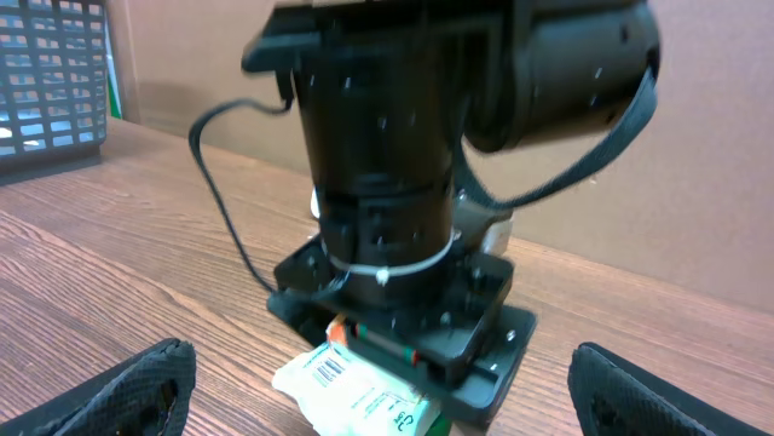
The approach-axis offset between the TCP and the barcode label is 7.5 cm.
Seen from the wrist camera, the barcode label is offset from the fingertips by 2.7 cm left.
